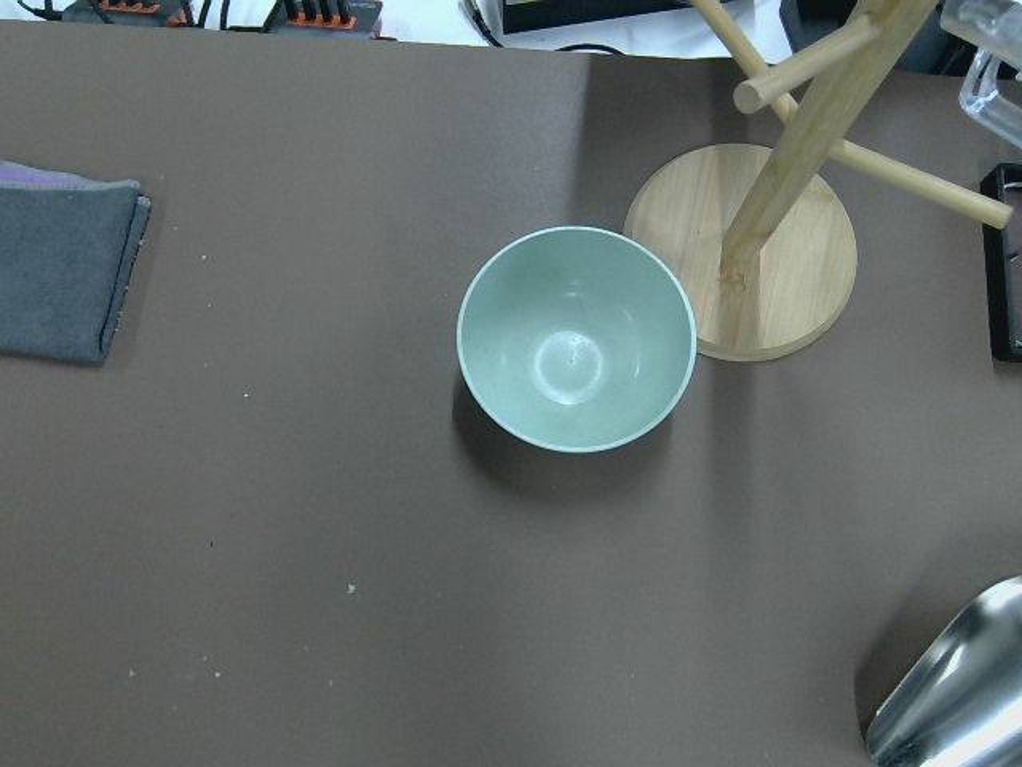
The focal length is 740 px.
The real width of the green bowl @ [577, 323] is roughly 13.4 cm.
